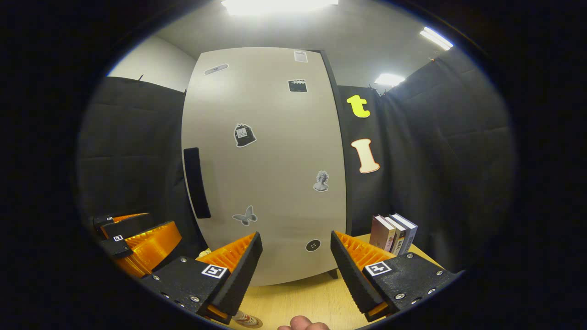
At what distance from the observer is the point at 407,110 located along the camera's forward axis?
745 mm

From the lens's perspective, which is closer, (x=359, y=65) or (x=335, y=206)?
(x=335, y=206)

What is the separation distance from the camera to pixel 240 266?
0.079 m

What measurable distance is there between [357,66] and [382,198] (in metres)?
2.468

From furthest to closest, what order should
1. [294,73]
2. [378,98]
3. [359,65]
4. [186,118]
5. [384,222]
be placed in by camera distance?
[359,65], [378,98], [384,222], [294,73], [186,118]

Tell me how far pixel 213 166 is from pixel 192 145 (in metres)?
0.059

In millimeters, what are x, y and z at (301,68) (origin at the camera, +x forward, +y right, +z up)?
(262, 16, 257)

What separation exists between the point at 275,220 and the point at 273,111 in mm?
236

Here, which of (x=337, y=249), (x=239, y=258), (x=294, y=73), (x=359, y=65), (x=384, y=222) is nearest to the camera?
(x=239, y=258)

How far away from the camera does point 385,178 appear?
2.986 ft

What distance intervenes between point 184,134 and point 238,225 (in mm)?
213

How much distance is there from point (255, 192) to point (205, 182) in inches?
3.64

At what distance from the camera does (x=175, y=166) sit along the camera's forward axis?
0.720 m

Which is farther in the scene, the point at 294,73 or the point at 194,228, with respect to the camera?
the point at 194,228

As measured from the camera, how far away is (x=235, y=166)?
9.39 inches

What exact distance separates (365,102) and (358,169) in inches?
27.32

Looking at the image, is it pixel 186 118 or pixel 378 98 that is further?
pixel 378 98

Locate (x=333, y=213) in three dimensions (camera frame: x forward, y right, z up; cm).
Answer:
(31.2, 8.9, -11.7)

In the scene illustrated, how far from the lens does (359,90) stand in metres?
1.080

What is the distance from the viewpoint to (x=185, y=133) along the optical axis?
0.201m

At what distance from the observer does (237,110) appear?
232mm

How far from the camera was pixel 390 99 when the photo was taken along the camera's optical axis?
2.906ft

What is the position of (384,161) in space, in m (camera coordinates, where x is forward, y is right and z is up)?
(0.936, 0.661, 0.058)
